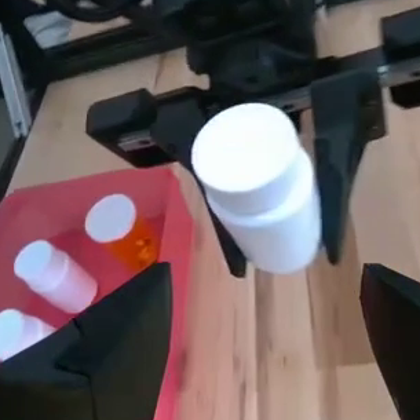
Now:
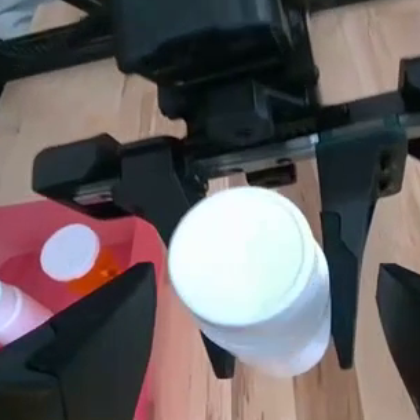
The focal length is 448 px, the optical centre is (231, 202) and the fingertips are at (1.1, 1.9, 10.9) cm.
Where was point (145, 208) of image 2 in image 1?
[177, 145]
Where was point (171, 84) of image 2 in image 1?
[197, 43]
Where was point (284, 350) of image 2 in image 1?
[279, 238]
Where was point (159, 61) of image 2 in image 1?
[186, 18]
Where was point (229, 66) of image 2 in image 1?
[240, 28]
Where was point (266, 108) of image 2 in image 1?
[269, 57]
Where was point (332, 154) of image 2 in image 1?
[321, 92]
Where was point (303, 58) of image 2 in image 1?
[303, 22]
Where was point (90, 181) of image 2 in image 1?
[131, 128]
